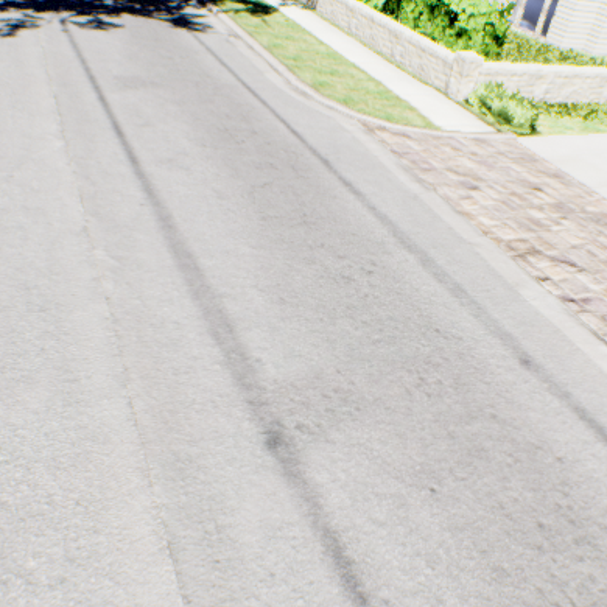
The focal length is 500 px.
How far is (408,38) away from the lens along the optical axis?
41.0 ft

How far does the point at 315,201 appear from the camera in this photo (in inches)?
275

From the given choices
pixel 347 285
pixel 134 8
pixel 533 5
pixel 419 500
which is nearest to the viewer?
pixel 419 500

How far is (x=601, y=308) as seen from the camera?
219 inches

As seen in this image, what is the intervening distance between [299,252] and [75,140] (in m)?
3.91

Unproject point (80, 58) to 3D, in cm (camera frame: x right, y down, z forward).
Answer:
(-413, -457, 1050)

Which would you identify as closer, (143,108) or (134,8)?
(143,108)

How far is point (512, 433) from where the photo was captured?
4064 millimetres

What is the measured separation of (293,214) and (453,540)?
4.55 meters

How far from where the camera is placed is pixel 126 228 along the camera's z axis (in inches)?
238

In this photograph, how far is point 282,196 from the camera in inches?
276

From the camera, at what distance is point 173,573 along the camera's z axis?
306cm

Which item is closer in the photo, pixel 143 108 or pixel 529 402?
pixel 529 402

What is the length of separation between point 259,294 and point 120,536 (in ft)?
8.81

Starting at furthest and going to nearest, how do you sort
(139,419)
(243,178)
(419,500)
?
(243,178)
(139,419)
(419,500)

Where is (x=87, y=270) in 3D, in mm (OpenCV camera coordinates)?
(-2130, -304, 5375)

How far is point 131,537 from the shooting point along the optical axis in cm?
323

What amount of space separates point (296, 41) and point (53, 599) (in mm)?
13435

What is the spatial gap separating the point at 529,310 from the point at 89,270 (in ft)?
15.6

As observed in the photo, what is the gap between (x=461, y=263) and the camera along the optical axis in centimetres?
612

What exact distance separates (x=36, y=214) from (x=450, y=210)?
5235mm

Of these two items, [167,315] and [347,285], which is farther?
[347,285]

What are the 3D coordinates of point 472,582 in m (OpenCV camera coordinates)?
(1.13, 1.87, 3.06)
